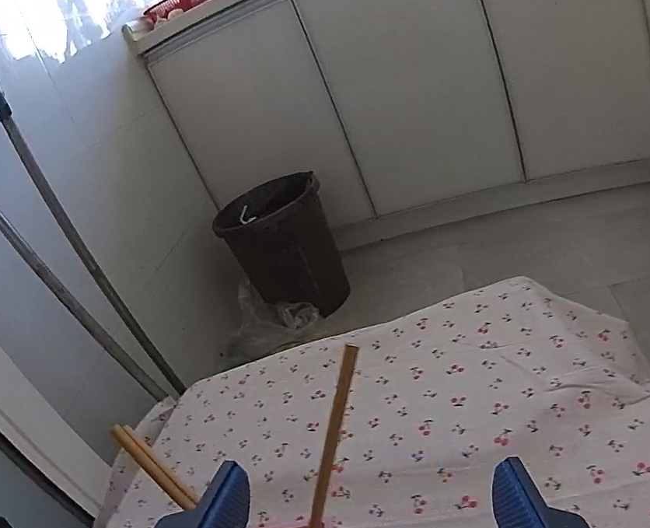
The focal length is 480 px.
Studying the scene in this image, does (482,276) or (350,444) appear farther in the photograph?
(482,276)

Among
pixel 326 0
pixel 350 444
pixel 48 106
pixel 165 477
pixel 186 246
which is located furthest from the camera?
pixel 186 246

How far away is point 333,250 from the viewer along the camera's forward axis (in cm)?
111.8

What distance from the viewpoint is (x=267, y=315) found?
1110mm

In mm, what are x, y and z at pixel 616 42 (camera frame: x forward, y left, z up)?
(911, -668, 573)

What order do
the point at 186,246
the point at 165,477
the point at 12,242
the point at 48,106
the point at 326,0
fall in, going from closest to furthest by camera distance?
the point at 165,477
the point at 12,242
the point at 48,106
the point at 326,0
the point at 186,246

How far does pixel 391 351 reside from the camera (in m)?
0.527

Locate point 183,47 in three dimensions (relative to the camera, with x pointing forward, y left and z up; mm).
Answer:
(1078, 358, 549)

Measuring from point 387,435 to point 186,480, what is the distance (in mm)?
240

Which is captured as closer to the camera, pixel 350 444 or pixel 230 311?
pixel 350 444

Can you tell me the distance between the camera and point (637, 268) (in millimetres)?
857

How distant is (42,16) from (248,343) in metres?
0.880

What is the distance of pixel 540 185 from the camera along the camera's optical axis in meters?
1.157

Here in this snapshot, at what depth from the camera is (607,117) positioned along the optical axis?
101.9cm

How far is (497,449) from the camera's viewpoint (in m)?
0.362

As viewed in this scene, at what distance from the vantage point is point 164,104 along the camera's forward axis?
1.161m

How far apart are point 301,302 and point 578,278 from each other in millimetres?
607

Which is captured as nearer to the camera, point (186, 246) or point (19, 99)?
point (19, 99)

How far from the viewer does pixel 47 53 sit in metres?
0.775

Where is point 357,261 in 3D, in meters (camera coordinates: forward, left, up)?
(1.294, -0.086, 0.007)

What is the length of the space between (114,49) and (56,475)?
952 mm

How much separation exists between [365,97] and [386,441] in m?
0.882

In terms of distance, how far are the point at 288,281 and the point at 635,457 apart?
834 mm
